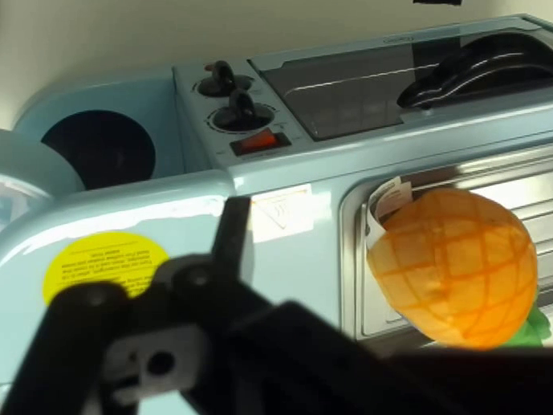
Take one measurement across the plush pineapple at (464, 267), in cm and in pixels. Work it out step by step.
Physical size: about 9.4 cm
Edges: (365, 254), (538, 277)
Size in the image = sqrt((538 - 365)^2 + (277 - 254)^2) = 175 px
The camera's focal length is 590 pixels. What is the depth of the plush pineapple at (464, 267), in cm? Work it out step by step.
Depth = focal length * physical size / size in the image = 590 * 9.4 / 175 = 31.7 cm
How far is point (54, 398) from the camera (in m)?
0.085
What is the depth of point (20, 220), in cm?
29.1
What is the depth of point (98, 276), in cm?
30.0
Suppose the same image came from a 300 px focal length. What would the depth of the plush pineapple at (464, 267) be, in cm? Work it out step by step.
Depth = focal length * physical size / size in the image = 300 * 9.4 / 175 = 16.1 cm
